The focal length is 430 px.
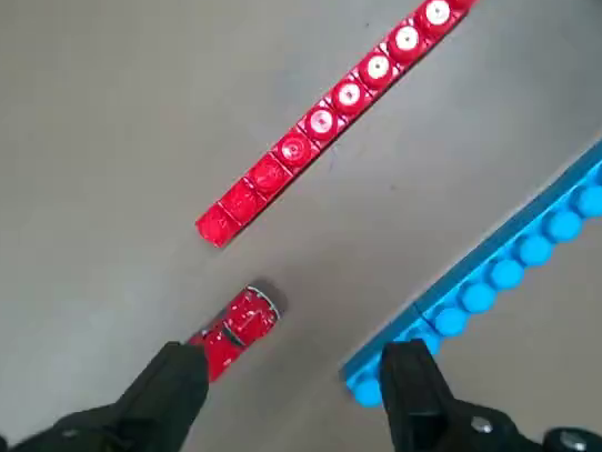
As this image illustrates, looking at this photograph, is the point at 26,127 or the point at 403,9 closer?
the point at 403,9

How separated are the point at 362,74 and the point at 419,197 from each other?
0.13m

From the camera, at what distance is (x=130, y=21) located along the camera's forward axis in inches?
15.45

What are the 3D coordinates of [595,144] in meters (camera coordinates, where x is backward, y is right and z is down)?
(-0.384, 0.276, -0.076)

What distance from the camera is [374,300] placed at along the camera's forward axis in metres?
0.42

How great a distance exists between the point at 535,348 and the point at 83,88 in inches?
19.78

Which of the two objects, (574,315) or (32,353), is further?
(32,353)

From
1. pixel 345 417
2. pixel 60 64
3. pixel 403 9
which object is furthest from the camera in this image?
pixel 345 417

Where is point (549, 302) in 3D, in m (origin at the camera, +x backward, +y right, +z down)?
(-0.409, 0.244, 0.075)

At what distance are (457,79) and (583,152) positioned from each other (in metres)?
0.14

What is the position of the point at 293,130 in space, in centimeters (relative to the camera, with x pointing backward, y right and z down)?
(-35.8, -0.6, -8.0)

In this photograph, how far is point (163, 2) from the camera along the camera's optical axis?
38.8 centimetres

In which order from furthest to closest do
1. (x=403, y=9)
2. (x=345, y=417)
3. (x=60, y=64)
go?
1. (x=345, y=417)
2. (x=60, y=64)
3. (x=403, y=9)

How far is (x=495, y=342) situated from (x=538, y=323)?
0.04m

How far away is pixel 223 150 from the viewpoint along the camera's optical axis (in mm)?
405

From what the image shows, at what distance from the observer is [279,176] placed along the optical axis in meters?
0.36

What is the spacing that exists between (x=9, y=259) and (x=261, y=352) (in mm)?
264

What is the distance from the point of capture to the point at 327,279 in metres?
0.42

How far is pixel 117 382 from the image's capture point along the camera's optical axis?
1.471 ft

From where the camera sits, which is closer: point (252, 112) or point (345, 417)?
point (252, 112)

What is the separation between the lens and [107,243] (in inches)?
16.77

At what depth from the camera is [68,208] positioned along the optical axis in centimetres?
42.3

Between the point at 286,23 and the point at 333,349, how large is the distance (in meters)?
0.31
